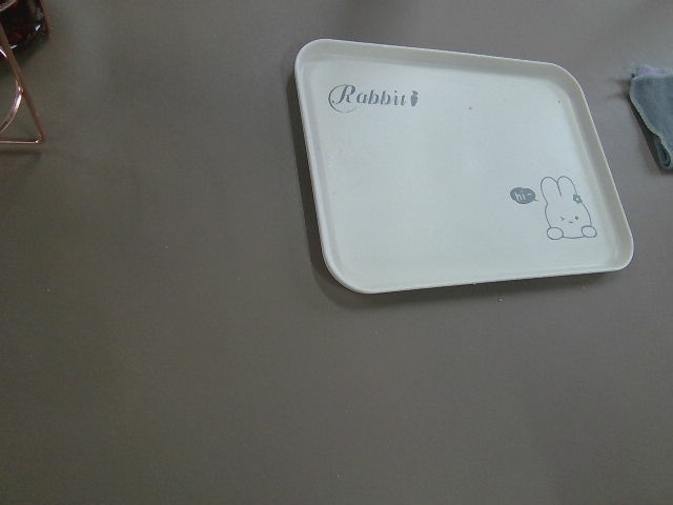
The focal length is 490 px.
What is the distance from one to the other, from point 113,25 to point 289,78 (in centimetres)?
13.6

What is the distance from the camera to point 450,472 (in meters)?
0.344

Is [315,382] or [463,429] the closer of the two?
[315,382]

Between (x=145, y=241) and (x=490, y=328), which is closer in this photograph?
(x=145, y=241)

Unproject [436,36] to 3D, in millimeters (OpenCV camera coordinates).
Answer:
(97, -212, 473)

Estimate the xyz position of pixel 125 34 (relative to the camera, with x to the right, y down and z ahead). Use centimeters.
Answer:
(-15.9, -16.6, 36.6)

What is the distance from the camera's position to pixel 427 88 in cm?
44.6

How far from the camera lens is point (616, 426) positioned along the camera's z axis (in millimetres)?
402

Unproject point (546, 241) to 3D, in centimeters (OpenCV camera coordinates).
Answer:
(18.7, -1.2, 43.7)

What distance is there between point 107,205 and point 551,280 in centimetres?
35.8

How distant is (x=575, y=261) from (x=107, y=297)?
0.384m

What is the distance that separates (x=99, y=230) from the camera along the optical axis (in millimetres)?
317

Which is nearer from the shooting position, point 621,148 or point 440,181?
point 440,181

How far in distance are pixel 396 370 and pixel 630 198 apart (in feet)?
1.052

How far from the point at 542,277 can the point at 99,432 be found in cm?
35.5

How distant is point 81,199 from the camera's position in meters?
0.320

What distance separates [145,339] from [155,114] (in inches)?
6.40

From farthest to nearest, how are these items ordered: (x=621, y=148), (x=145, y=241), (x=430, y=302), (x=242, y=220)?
1. (x=621, y=148)
2. (x=430, y=302)
3. (x=242, y=220)
4. (x=145, y=241)

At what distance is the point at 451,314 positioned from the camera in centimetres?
38.3

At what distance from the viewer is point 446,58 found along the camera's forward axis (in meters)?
0.459

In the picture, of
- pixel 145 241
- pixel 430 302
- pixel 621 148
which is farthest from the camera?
pixel 621 148

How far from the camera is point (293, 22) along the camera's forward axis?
0.422 meters

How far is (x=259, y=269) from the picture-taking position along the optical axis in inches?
13.54
